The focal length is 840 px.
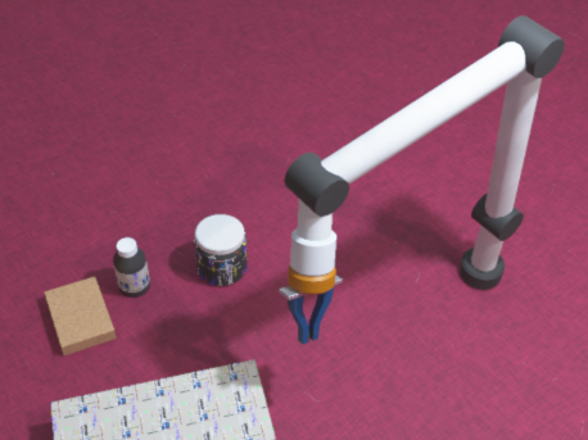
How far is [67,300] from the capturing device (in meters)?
1.37

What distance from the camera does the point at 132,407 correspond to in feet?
3.94

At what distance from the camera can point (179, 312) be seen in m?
1.39

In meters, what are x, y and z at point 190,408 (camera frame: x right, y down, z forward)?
(-0.147, 0.270, 1.202)

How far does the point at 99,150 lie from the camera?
1641 mm

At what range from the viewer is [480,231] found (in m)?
1.36

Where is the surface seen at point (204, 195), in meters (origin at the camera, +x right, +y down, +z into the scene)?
(-0.165, -0.045, 1.566)

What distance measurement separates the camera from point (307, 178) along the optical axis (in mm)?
1037

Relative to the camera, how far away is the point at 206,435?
3.851ft

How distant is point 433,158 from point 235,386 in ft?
2.18

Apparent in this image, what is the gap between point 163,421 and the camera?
3.897 feet

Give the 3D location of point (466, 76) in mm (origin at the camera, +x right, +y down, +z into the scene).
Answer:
(218, -181, 1047)

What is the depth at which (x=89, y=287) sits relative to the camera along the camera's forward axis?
54.59 inches
